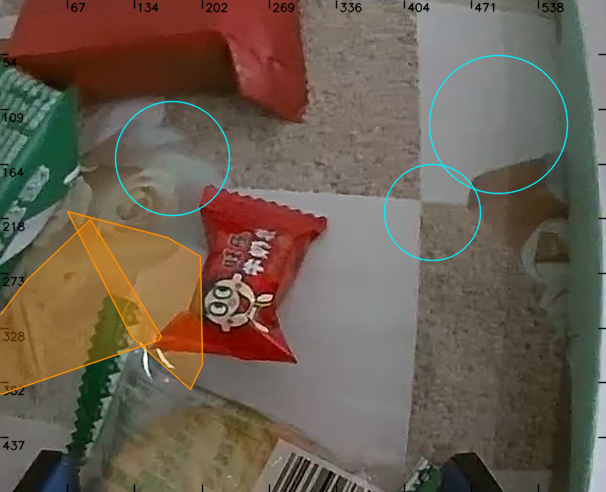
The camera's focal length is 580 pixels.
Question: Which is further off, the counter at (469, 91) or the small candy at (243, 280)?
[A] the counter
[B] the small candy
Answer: A

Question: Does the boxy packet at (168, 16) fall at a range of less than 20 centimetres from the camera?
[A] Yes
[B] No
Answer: A

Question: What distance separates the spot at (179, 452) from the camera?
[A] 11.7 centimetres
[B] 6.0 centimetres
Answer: A

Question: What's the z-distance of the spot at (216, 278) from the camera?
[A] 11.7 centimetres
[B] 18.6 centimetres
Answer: A

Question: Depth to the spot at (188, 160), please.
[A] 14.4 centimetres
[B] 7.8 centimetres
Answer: A

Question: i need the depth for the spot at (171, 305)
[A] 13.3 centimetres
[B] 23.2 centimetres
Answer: A

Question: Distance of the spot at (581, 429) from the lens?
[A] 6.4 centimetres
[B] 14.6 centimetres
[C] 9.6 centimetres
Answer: C

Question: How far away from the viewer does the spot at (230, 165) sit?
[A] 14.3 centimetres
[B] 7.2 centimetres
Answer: A

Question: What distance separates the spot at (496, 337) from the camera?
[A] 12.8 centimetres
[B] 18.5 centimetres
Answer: A

